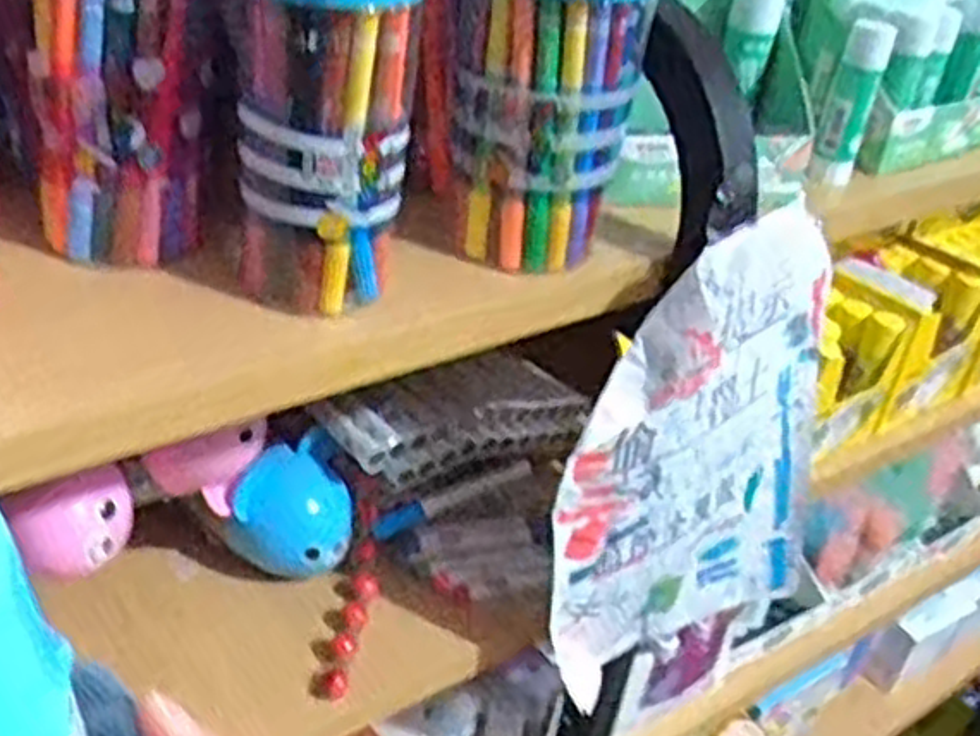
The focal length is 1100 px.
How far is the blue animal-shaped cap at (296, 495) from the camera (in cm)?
68.8
